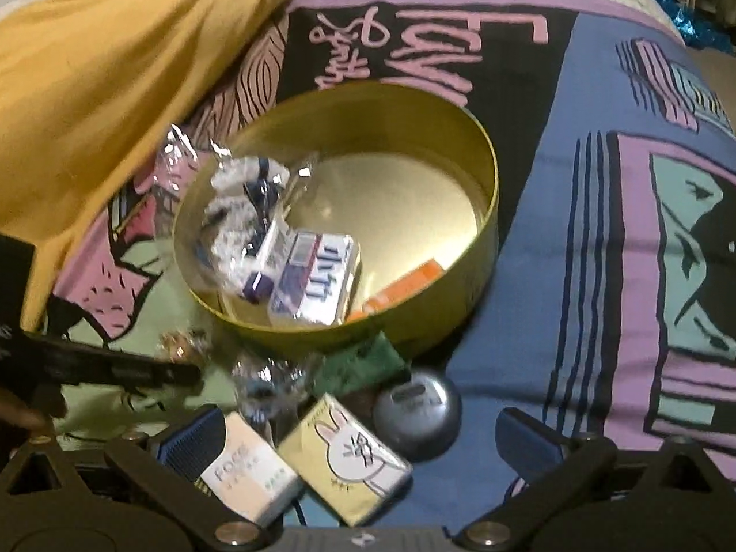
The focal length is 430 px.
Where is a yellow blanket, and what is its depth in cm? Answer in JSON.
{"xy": [82, 55], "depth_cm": 39.4}
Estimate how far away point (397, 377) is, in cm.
28.9
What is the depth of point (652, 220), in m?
0.312
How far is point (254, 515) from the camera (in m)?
0.254
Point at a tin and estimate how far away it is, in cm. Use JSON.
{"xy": [427, 129], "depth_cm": 39.4}
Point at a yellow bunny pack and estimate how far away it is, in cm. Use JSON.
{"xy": [352, 461], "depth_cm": 25.6}
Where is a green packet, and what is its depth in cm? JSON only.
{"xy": [361, 363], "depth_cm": 27.3}
